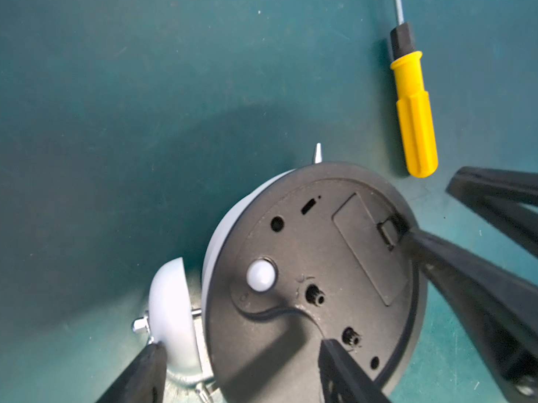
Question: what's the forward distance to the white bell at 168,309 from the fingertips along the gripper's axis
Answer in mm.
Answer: about 9 mm

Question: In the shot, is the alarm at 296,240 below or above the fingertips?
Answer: above

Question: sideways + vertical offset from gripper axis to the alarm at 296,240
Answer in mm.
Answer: 22 mm right, then 28 mm up

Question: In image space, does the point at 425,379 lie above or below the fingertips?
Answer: below

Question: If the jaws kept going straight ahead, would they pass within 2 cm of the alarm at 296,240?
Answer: no

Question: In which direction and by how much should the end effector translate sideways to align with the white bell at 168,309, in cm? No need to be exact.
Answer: 3 cm left

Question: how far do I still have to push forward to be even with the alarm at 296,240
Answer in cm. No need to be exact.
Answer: about 2 cm

